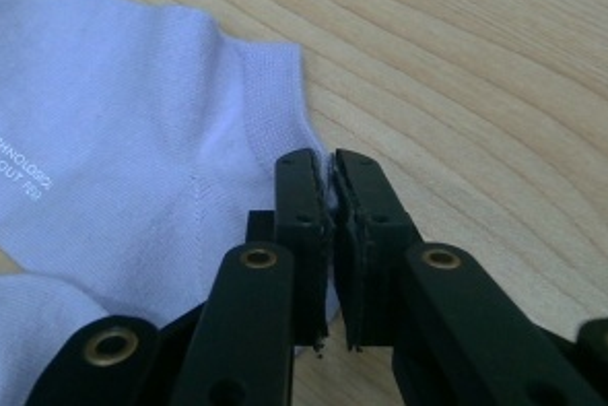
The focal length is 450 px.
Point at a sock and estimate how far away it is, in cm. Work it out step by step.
Pixel: (87, 122)
Edges: (30, 268), (125, 0)
Size in the image = √((125 − 30)² + (268 − 0)²) = 284 px
Real size ≈ 8.7 cm
Depth = focal length × real size ÷ size in the image = 450 × 8.7 ÷ 284 = 13.8 cm
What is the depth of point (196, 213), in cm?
9.4
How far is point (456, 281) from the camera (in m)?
0.063
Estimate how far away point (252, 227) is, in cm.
8.5
